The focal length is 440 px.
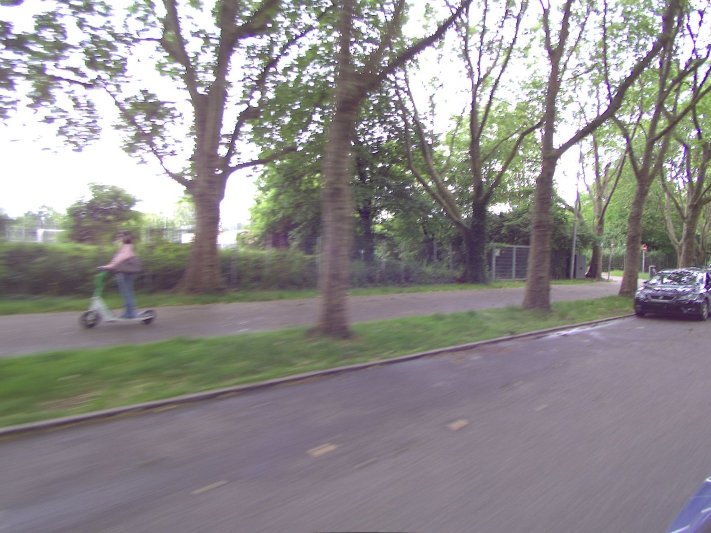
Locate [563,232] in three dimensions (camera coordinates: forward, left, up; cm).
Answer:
(3049, -1457, 227)

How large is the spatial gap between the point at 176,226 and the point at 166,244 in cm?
61

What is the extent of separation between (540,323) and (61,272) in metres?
13.4

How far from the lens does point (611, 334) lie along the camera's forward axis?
9.56 metres

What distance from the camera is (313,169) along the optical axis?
86.5 feet

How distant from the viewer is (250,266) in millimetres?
17306

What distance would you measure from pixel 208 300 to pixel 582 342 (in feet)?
31.1

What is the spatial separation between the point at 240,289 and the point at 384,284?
21.6 feet

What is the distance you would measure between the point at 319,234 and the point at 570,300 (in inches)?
564

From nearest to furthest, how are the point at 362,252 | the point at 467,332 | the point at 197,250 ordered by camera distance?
the point at 467,332
the point at 197,250
the point at 362,252

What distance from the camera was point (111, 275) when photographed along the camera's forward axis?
874 centimetres

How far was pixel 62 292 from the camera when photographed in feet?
42.5

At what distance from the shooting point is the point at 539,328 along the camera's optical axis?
32.8 ft

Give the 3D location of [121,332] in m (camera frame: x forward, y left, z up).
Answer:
(8.09, 4.23, -1.15)

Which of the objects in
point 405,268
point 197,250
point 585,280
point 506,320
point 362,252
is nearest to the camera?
point 506,320

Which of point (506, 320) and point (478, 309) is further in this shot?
point (478, 309)

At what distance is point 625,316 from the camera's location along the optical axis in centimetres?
1254

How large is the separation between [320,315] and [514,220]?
23375 millimetres

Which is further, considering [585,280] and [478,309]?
[585,280]

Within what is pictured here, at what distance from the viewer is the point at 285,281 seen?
16731mm

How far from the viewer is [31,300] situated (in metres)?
10.6

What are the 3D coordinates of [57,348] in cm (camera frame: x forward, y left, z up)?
(641, 425, -113)

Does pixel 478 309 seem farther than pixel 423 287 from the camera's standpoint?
No
